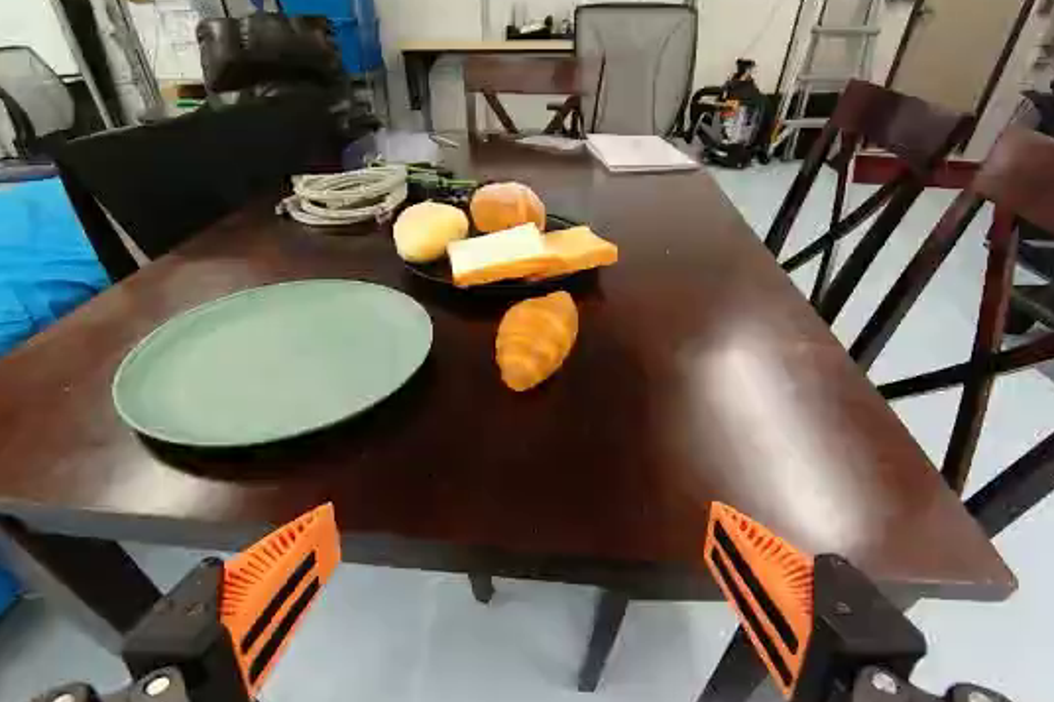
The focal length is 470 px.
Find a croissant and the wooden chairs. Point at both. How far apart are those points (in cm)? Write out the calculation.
Croissant: at (537, 341), depth ≈ 38.6 cm
Wooden chairs: at (883, 130), depth ≈ 76.9 cm
Gap in the image plane ≈ 72.6 cm
Depth gap = 76.9 - 38.6 = 38.3 cm
Straight-line distance = √(gap in the image plane² + depth gap²) = √(72.6² + 38.3²) = 82.1 cm
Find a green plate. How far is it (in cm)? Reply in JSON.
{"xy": [274, 362], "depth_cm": 41.7}
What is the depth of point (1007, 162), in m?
0.55
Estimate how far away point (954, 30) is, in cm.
346.6
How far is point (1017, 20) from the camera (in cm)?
336.8
